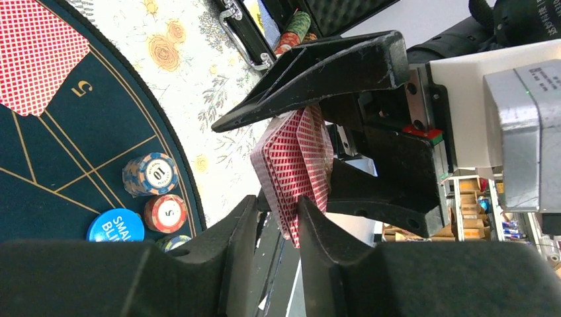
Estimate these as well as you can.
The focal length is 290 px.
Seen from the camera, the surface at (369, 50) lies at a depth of 120 millimetres.
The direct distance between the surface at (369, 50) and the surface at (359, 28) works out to 580 millimetres.
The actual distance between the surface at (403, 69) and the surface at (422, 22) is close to 639 millimetres.
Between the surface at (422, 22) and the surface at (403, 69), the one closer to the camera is the surface at (403, 69).
